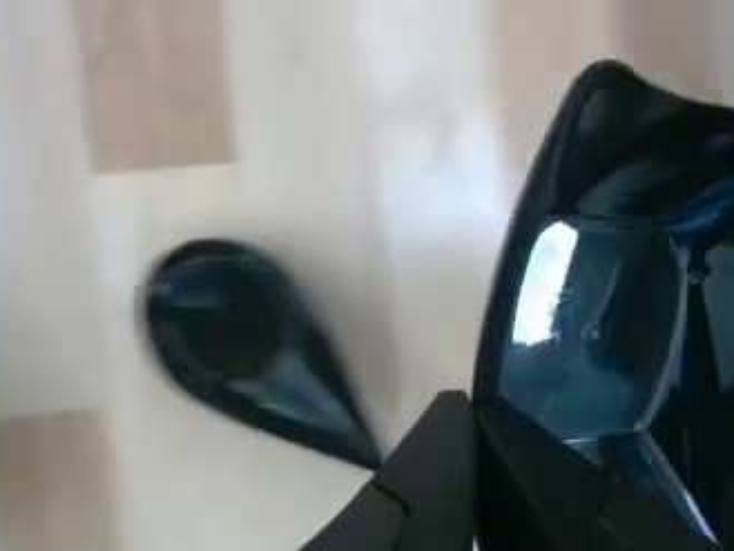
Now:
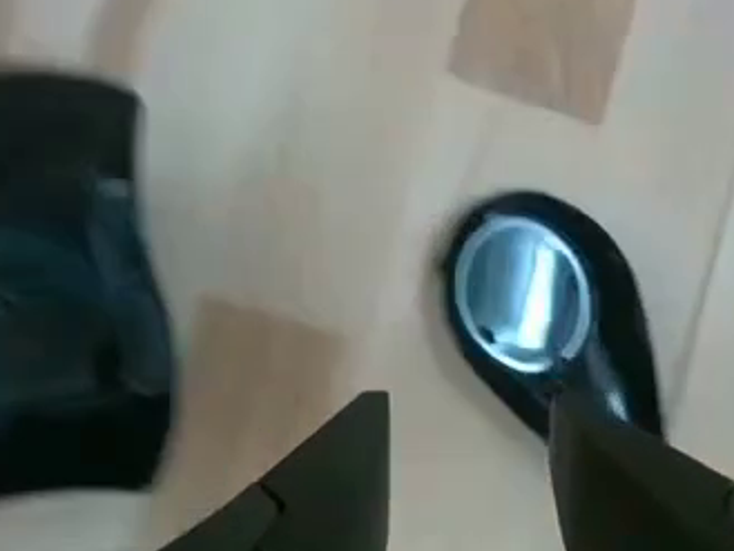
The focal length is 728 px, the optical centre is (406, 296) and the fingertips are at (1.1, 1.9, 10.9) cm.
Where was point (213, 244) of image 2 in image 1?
out of view
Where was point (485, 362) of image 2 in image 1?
[207, 387]
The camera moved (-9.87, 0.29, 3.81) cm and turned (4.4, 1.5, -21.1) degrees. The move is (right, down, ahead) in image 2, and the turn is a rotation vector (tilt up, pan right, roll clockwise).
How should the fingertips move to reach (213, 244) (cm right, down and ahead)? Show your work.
Match in image 1: out of view, so can't triangulate
Depth ≈ 18.4 cm
Right of the camera = (x - centre x) * depth / focal length = (213 - 406) * 18.4 / 728 = -4.9 cm
Down from the camera = (y - centre y) * depth / focal length = (244 - 296) * 18.4 / 728 = -1.3 cm
From the fingertips = (right, down, depth) - fingertips = (-4.9, -1.3, 18.4) - (1.1, 1.9, 10.9) = (-6.0, -3.2, 7.5) cm
Between the fingers? no
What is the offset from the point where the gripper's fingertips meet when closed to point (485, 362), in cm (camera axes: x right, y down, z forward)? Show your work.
Match in image 1: (207, 387)
Lens distortion: small
Corrected for the turn = (207, 387) rotated by (-4.4, -1.5, 21.1) degrees = (155, 361)
Shift in x = 155 - 485 = -330 px
Pixels from centre = 155 - 406 = -251 px
Depth = (focal length * move right - pixels from centre * move ahead) / shift = (728 * (-9.87) - (-251) * 3.81) / (-330) = (-7185.36 - (-956.31)) / (-330) = -6229.05 / (-330) = 18.9 cm
Right of the camera = (x - centre x) * depth / focal length = (485 - 406) * 18.9 / 728 = 2.1 cm
Down from the camera = (y - centre y) * depth / focal length = (362 - 296) * 18.9 / 728 = 1.7 cm
From the fingertips = (right, down, depth) - fingertips = (2.1, 1.7, 18.9) - (1.1, 1.9, 10.9) = (1.0, -0.2, 8.0) cm
Between the fingers? no
